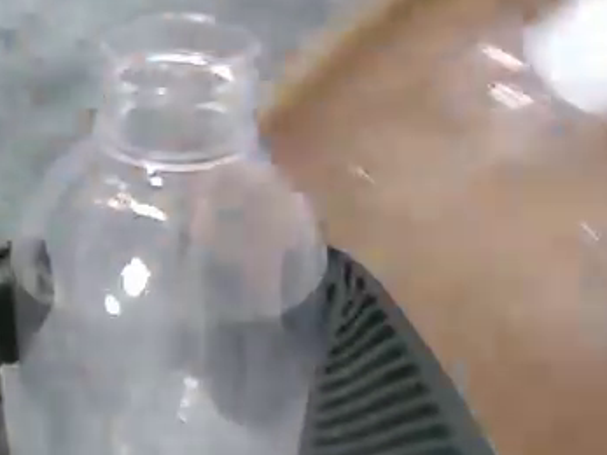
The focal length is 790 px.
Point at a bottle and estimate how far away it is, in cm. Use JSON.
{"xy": [170, 258], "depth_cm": 12.2}
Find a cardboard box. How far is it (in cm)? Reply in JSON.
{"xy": [581, 408], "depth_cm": 29.2}
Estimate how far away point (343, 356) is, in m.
0.103
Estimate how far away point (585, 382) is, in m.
0.297
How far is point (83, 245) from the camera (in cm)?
12.1
